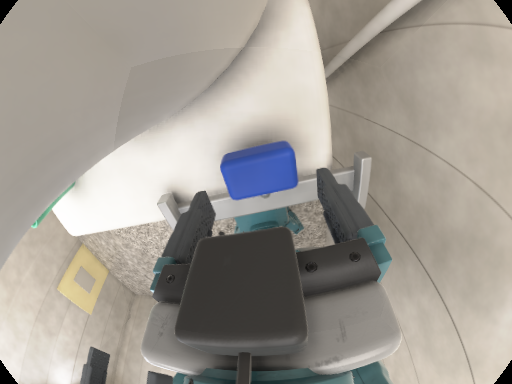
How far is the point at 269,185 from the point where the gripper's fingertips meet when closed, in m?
0.040

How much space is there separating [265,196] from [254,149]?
0.057m

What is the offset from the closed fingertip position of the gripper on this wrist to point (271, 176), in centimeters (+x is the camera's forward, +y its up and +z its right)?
(3.2, 1.7, 1.0)

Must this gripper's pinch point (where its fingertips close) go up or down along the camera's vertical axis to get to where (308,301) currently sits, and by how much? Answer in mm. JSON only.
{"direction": "down", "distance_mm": 35}

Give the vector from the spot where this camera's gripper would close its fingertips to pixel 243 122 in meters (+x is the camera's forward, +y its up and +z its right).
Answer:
(0.050, 0.084, -0.021)

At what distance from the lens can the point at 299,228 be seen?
3.516 feet

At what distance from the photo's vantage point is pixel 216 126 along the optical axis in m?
0.209

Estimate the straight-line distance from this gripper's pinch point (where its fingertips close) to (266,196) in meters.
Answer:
0.059

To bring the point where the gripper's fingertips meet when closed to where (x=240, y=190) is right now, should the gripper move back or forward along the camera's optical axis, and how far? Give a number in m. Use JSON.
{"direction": "forward", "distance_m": 0.039}

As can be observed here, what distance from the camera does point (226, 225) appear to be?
134.5cm

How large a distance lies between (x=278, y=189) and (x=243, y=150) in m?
0.057

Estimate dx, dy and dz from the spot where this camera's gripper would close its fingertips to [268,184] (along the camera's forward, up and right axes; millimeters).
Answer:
(37, 9, 8)

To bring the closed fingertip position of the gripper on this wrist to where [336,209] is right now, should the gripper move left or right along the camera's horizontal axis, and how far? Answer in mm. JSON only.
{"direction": "right", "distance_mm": 42}

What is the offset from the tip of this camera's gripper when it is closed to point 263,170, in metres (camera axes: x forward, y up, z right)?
(0.028, 0.023, 0.002)

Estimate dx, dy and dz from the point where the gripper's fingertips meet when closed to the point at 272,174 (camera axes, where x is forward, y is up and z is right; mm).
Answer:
(31, 19, 11)

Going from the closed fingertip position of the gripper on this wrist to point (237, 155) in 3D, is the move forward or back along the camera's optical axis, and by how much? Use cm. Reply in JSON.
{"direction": "forward", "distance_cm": 3.2}

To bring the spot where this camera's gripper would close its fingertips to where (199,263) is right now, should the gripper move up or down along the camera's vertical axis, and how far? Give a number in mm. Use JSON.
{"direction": "down", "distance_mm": 20}

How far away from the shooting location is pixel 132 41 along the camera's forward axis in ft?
0.081

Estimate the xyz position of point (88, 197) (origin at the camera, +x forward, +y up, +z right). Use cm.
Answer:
(25.0, -1.1, -32.1)

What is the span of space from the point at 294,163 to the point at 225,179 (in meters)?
0.074
